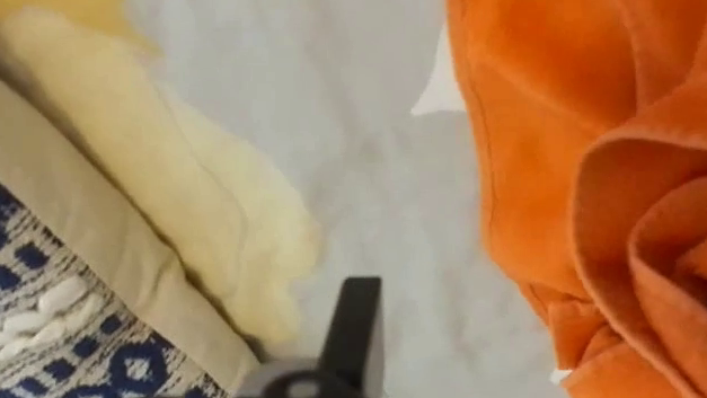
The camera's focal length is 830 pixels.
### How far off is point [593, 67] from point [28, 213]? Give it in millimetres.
315 mm

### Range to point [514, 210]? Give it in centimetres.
38 cm

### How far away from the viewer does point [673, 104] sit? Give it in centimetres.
24 cm

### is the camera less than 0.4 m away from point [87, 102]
nope

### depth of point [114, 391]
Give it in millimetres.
536 mm

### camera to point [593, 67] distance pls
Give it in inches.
12 in

